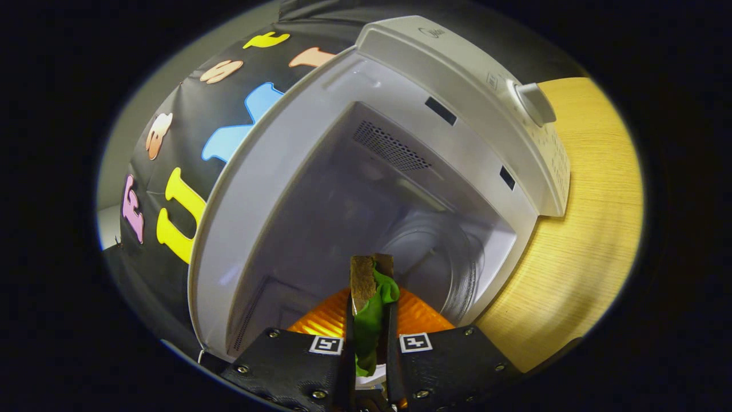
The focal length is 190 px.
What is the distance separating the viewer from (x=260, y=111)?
41.2 centimetres

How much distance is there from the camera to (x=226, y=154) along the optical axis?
1.345ft

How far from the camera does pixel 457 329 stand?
0.064 m

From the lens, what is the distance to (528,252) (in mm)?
145

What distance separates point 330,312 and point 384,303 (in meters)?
0.034

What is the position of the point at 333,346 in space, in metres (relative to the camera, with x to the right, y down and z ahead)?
(-0.015, 0.062, 0.056)

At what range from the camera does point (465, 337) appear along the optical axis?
0.056 metres

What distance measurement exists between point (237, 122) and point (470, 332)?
0.688 metres

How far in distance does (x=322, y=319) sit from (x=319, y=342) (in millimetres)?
27

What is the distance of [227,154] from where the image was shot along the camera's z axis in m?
0.411

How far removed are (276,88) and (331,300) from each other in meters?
0.661

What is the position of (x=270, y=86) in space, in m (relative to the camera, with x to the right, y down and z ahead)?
(-0.329, -0.477, 0.400)

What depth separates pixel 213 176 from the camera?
0.410 metres

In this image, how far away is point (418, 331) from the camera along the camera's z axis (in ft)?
0.238

